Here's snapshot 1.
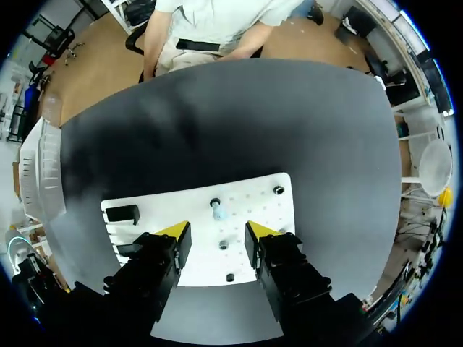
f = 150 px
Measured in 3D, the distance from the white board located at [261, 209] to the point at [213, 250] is 9 cm.
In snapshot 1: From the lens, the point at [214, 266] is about 19 cm away.
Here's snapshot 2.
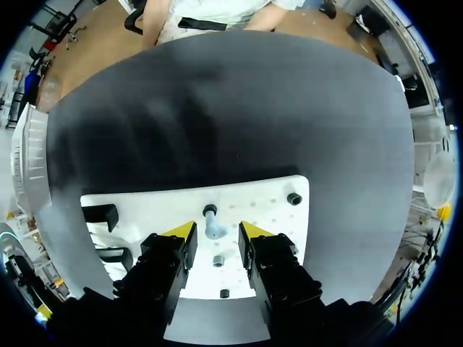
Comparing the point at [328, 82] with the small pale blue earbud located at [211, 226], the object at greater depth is the point at [328, 82].
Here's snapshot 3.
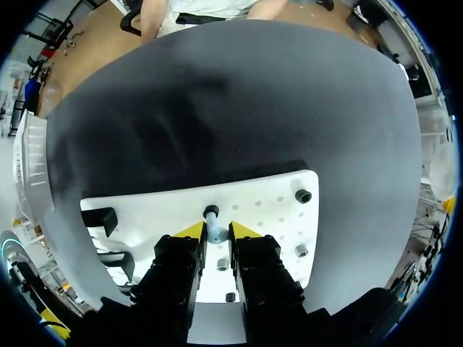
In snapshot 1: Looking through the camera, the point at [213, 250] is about 19 cm away.
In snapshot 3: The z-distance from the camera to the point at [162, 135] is 14 cm.
